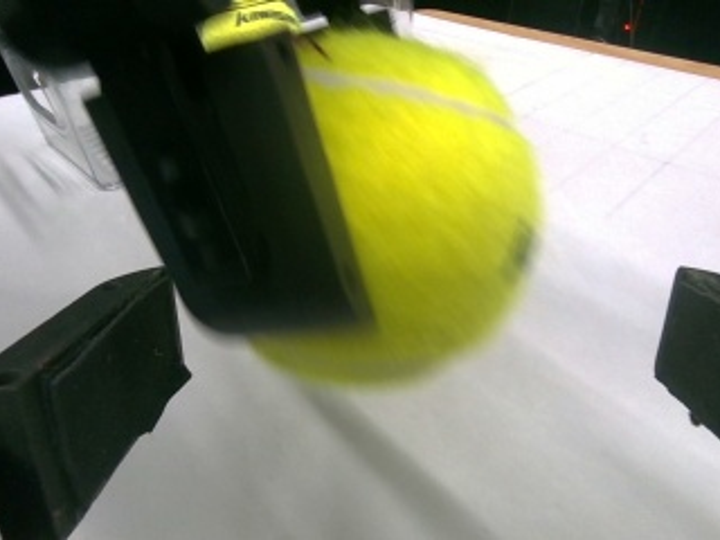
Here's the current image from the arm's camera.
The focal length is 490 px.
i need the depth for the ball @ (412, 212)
Roughly 6.8 cm from the viewpoint.
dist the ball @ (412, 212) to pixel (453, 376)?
The distance is about 10.3 cm.
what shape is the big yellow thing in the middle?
It's round, like a sphere.
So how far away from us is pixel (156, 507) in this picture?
Looks like 13.1 cm.
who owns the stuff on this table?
Can't tell who owns it from the photo.
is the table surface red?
No, it's white.
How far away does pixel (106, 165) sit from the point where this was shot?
Depth: 26.1 cm.
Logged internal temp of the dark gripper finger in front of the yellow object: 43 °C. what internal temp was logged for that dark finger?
43 °C
